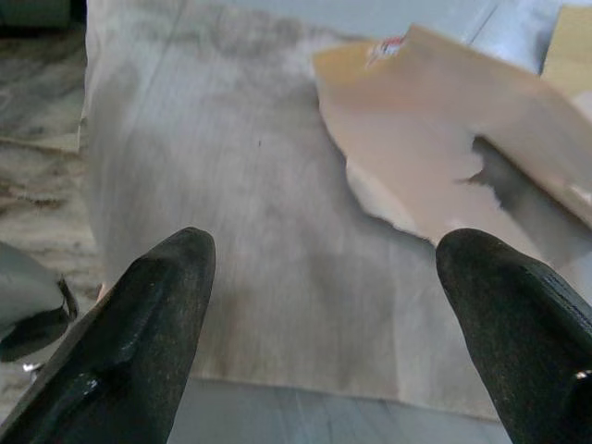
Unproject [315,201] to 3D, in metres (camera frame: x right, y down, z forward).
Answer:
(0.007, -0.006, 0.132)

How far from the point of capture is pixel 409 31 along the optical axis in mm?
167

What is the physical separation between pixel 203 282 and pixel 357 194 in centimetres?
6.7

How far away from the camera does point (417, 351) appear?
115 millimetres

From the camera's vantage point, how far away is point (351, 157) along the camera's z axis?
14.2cm

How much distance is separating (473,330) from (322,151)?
0.085 m

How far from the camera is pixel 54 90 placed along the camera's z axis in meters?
1.022

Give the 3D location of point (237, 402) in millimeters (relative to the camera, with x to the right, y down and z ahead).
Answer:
(-16, 50, 102)

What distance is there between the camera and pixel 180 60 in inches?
6.21

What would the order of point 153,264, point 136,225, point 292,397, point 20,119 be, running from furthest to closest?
point 20,119, point 136,225, point 292,397, point 153,264

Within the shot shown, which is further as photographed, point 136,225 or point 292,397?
point 136,225

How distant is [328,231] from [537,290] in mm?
68

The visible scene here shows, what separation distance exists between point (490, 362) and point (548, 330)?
0.018m

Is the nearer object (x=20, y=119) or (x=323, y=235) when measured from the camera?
(x=323, y=235)

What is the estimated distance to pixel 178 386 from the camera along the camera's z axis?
7.3cm

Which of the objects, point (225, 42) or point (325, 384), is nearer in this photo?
point (325, 384)

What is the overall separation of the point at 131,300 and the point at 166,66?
122 mm

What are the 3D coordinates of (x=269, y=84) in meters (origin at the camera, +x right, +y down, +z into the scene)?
(-0.011, -0.057, 0.161)

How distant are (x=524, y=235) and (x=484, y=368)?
0.274ft

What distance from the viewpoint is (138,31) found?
0.526ft

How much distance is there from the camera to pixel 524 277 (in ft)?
0.229

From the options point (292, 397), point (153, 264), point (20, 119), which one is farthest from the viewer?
point (20, 119)

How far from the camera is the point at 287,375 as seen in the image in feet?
0.355
